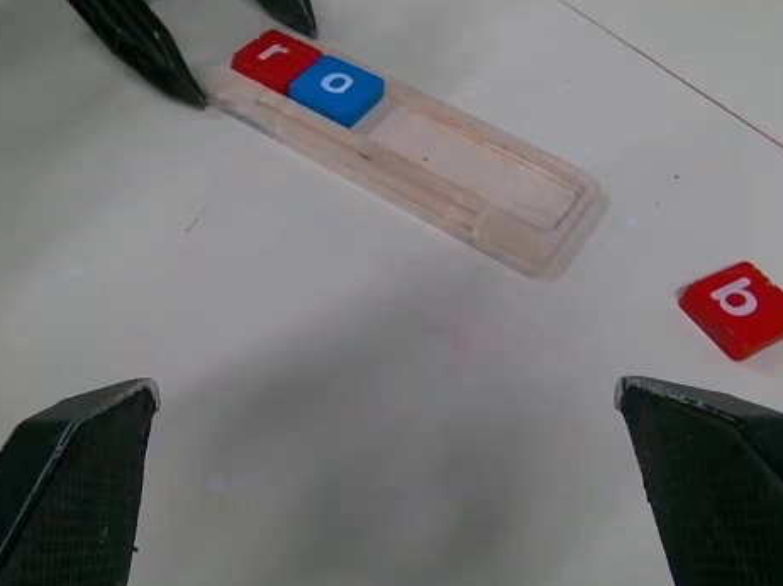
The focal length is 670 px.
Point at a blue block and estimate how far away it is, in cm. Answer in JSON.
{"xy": [343, 92], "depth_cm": 26.8}
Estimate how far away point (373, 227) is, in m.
0.25
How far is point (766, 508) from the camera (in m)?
0.07
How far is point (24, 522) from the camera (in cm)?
6.2
